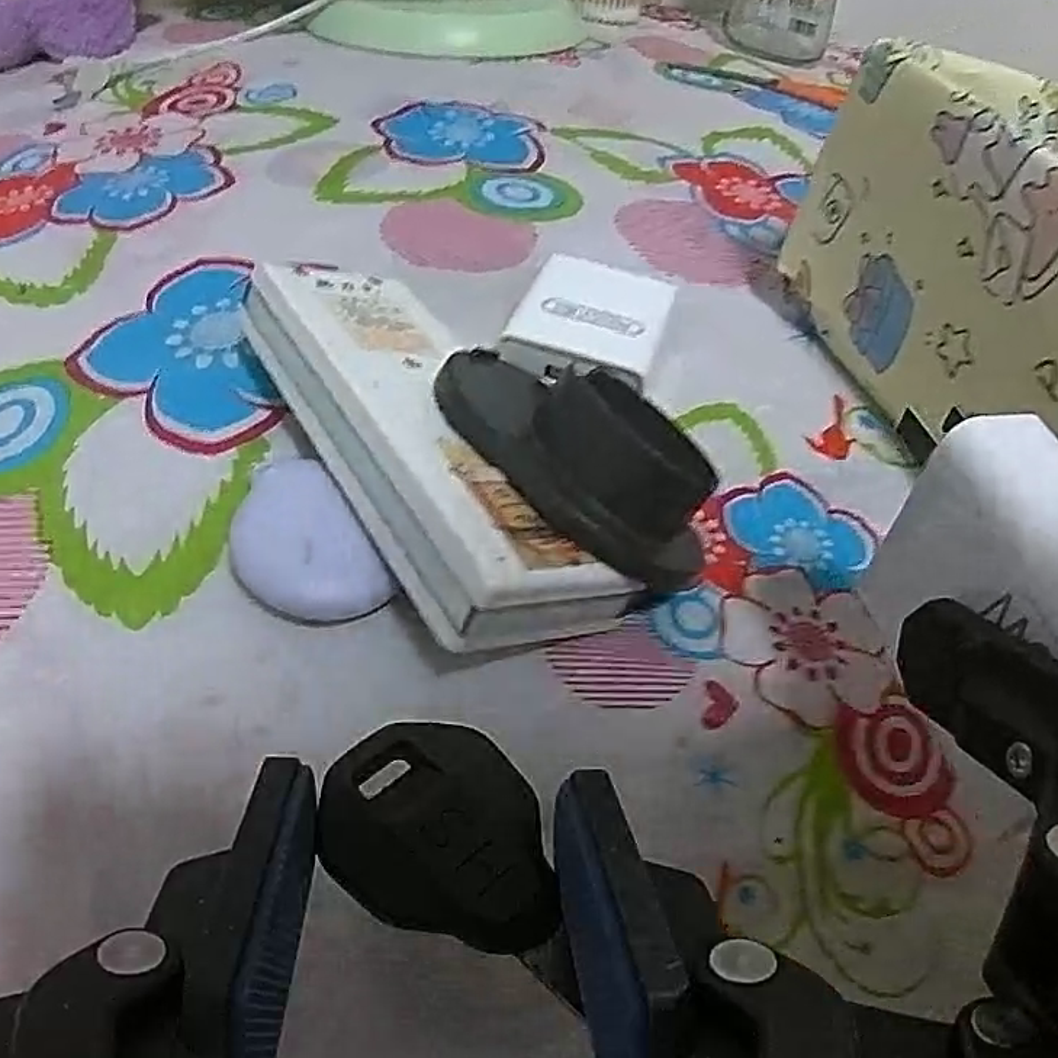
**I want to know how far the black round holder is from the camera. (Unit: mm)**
Roughly 168 millimeters.

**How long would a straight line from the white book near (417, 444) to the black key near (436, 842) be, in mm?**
Roughly 83 millimeters.

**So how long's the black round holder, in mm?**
Roughly 67 millimeters.

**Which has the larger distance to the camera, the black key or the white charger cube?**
The white charger cube.

